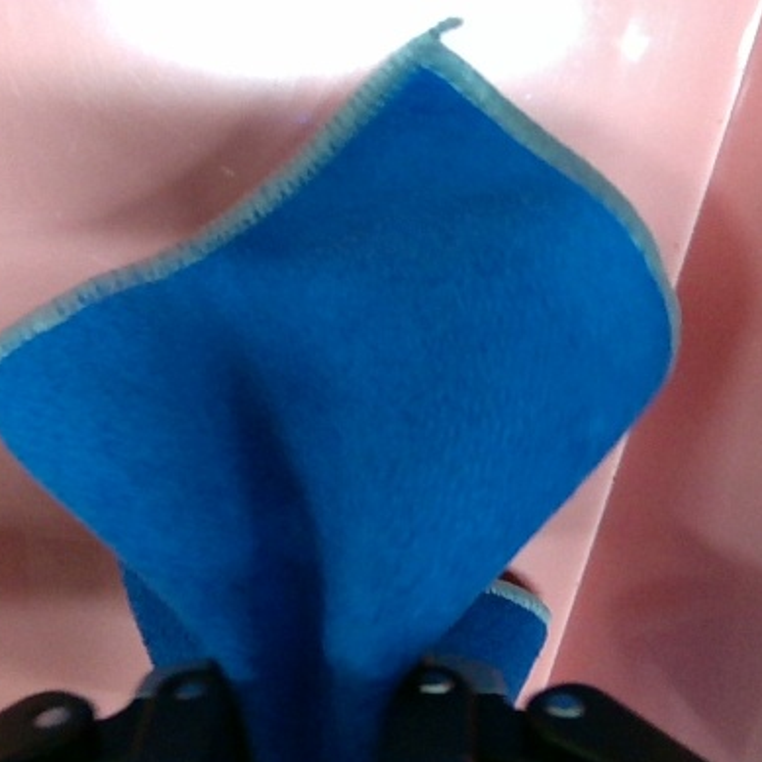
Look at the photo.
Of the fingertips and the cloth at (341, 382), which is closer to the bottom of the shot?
the fingertips

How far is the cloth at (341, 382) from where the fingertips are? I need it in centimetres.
5.9 centimetres

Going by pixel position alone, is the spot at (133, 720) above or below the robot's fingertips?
below

